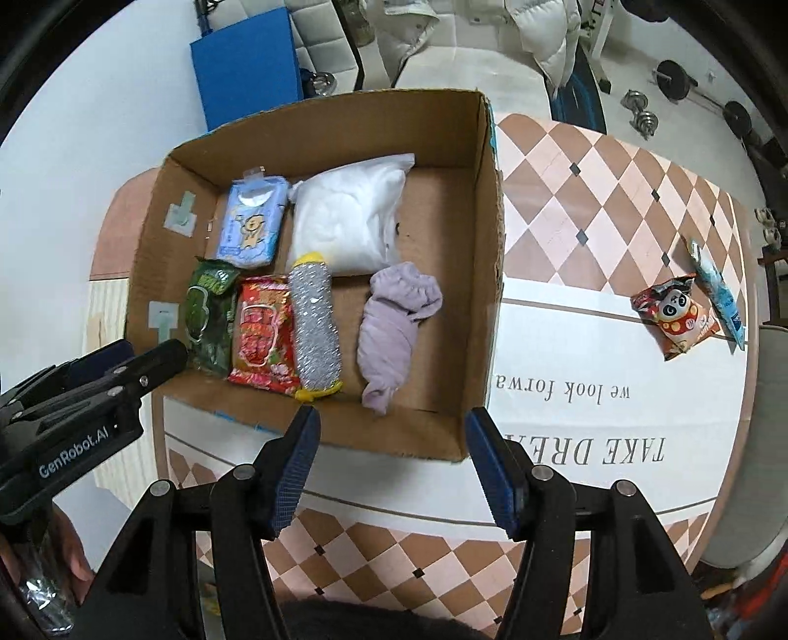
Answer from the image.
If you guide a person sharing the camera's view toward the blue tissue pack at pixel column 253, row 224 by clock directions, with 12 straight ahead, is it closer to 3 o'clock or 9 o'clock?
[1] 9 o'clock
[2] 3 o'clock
1
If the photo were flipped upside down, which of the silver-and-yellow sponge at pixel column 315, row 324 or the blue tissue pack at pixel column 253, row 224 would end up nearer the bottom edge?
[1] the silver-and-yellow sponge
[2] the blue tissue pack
2
